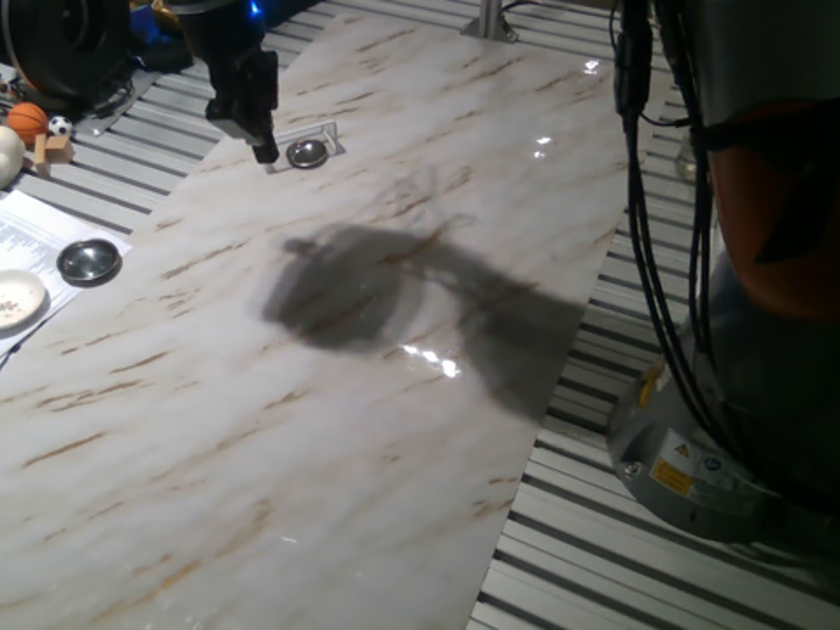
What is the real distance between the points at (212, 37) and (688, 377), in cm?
51.6
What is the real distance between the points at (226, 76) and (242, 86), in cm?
2.5
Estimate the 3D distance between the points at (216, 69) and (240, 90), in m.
0.032
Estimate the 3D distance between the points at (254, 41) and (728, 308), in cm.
48.1
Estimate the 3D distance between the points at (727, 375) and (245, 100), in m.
0.501
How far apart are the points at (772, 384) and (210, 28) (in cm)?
56.7
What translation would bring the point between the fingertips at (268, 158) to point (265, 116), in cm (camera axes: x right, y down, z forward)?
0.0, -3.7, -2.9
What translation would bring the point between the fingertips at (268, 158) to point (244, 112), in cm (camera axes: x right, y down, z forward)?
-1.7, -3.4, -5.5
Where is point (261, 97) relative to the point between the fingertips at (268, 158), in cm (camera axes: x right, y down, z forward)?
-0.2, -5.3, -4.3
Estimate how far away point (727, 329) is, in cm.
67.6
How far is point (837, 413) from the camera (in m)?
0.669
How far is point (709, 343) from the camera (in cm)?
68.2
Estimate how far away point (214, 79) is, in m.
0.752
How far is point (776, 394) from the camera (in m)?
0.655
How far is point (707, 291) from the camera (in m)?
0.697
